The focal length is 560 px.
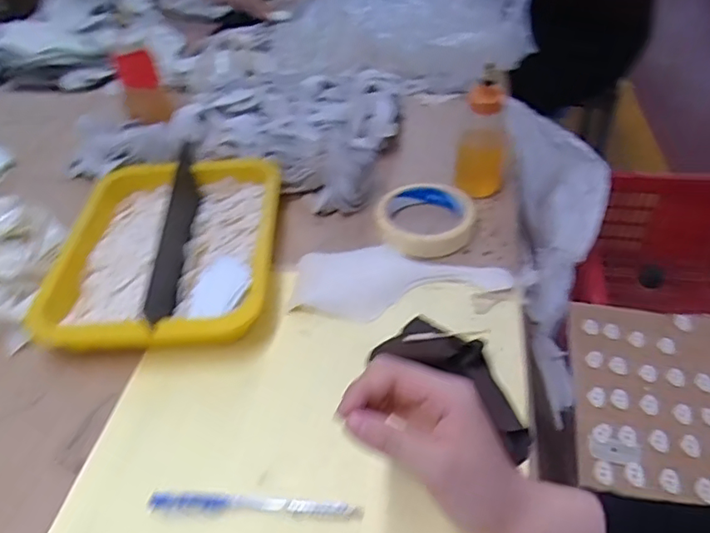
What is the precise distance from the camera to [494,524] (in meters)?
0.31

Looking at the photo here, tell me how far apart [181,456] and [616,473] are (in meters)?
0.45

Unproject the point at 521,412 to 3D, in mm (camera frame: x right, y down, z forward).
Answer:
(121, 106, 410)

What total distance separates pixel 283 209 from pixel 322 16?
63.5 centimetres

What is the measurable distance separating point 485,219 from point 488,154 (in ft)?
0.22

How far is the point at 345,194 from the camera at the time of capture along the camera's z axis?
591 mm

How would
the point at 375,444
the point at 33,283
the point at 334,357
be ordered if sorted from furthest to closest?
the point at 33,283 → the point at 334,357 → the point at 375,444

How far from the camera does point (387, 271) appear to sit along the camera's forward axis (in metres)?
0.54

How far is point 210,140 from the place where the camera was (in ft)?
2.17

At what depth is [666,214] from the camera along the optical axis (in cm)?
100.8

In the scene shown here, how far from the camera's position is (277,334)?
1.539ft

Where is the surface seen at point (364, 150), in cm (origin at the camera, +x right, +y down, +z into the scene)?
(1.0, -11.8, 56.8)

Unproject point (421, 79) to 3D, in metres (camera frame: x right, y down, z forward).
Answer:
(0.103, -0.289, 0.866)

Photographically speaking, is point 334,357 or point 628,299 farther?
point 628,299

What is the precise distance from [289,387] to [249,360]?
1.57 inches

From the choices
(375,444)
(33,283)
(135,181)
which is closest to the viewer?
(375,444)

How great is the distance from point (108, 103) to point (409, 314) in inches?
23.20

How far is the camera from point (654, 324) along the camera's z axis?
0.73 meters

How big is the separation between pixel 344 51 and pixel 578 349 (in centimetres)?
58.3

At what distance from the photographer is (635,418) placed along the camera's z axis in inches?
24.82

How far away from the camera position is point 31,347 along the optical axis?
469mm

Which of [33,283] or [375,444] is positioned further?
[33,283]

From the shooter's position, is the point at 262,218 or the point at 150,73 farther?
the point at 150,73
